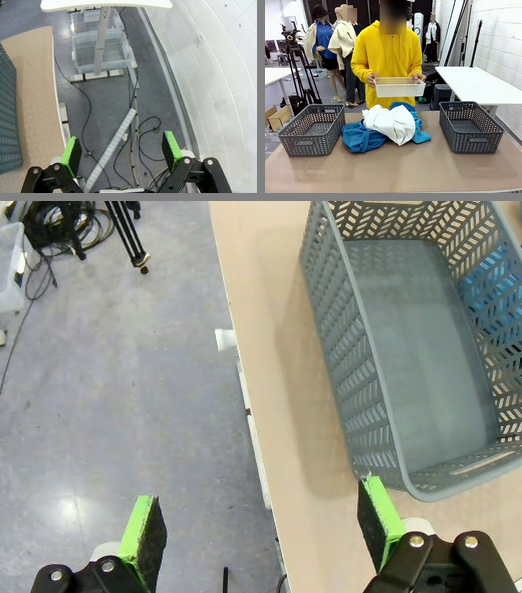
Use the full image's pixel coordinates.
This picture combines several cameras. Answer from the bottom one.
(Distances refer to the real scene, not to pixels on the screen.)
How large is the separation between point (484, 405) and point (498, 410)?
0.02 m

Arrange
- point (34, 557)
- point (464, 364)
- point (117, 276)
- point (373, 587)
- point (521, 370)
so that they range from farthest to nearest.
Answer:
point (117, 276), point (34, 557), point (464, 364), point (521, 370), point (373, 587)

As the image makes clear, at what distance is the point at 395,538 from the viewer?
9.6 cm

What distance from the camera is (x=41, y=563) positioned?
3.500 ft

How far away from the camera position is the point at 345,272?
274 millimetres

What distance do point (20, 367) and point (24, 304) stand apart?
0.28 m

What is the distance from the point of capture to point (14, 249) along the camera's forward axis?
114.7 cm

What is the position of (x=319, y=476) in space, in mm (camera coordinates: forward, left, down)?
(354, -58, 80)

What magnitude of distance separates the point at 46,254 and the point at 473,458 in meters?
1.68

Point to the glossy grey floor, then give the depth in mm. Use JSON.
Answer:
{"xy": [79, 391], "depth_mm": 1214}

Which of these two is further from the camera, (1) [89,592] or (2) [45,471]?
(2) [45,471]

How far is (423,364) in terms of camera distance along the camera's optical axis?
385mm

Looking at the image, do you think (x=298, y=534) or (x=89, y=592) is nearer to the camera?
(x=89, y=592)

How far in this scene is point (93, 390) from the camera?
1.22m

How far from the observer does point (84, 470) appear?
45.66 inches

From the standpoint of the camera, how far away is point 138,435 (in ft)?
3.94

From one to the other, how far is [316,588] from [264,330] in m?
0.27

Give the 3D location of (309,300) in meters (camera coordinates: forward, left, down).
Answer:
(0.393, -0.054, -0.108)
